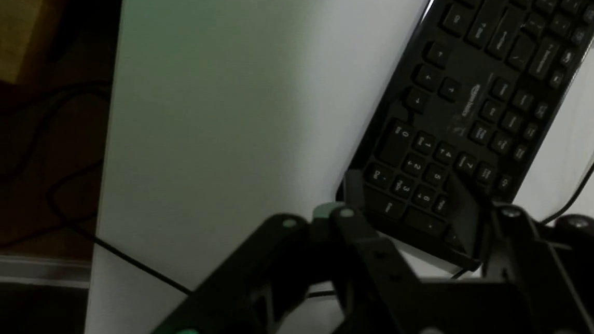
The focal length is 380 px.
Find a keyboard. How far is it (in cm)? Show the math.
Location: (508, 28)
Opposite edges: (405, 51), (551, 122)
Size in the image = sqrt((551 - 405)**2 + (122 - 51)**2) = 162 px
Physical size ~ 13.3 cm
Distance from the camera = focal length * physical size / size in the image = 380 * 13.3 / 162 = 31.2 cm
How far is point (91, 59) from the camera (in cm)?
99.7
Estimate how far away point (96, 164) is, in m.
1.041
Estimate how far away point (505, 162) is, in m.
0.305
